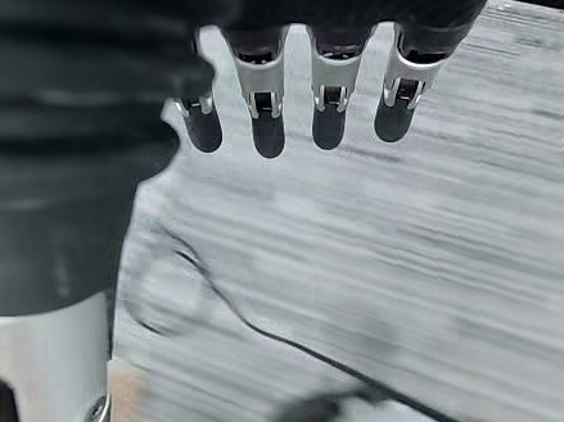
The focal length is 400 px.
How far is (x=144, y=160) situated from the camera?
5.3 centimetres

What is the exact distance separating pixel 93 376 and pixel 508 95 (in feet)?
2.510

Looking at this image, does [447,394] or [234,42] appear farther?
[447,394]

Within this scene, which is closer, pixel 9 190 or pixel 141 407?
pixel 9 190

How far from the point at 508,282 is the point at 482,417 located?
0.191 meters

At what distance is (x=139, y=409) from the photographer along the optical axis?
2.001 ft

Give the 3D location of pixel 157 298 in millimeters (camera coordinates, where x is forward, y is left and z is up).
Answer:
(669, 212, -149)

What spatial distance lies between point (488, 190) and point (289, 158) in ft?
1.043

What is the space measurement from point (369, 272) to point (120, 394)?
16.76 inches

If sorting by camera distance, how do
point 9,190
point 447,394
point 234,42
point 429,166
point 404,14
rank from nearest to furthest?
point 9,190 < point 404,14 < point 234,42 < point 447,394 < point 429,166

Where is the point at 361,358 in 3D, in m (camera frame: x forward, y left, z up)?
(0.597, -0.118, -0.219)

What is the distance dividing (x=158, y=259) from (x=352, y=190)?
1.160ft

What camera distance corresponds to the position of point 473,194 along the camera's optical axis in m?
0.654

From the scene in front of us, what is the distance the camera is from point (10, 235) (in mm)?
46

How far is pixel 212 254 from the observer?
68.2 cm

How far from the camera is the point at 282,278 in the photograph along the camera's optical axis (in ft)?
2.144

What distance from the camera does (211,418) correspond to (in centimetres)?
59.5

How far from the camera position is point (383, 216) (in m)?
0.663

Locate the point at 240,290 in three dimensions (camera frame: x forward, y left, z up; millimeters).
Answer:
(655, 68, -132)

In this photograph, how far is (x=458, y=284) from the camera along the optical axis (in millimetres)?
612

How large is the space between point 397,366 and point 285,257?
233 mm

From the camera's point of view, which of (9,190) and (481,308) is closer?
(9,190)

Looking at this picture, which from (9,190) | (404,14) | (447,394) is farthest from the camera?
(447,394)
